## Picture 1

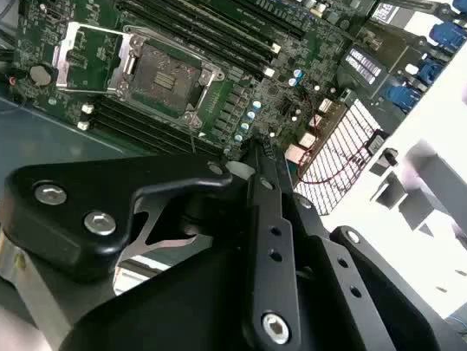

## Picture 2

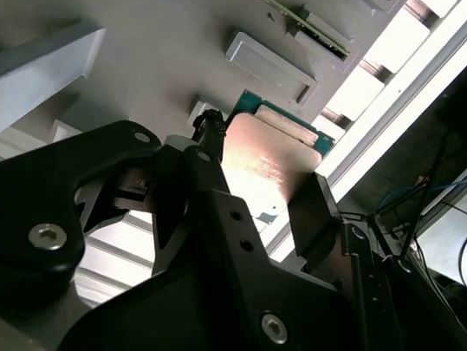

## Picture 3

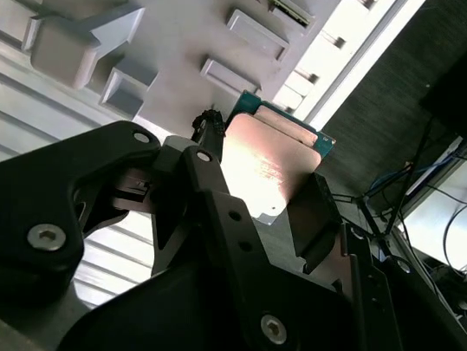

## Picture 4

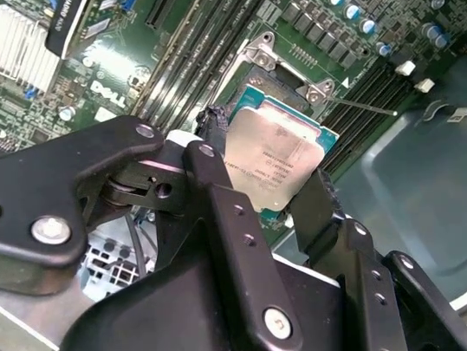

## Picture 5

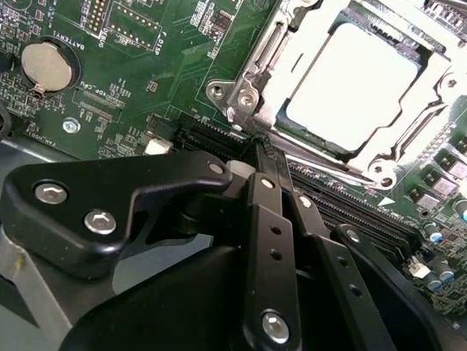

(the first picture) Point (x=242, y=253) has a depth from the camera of 8.9 centimeters.
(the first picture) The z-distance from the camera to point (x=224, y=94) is 34.8 centimeters.
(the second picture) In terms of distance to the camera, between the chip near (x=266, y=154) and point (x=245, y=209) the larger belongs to the chip near (x=266, y=154).
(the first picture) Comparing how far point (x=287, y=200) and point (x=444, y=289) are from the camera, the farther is point (x=444, y=289).
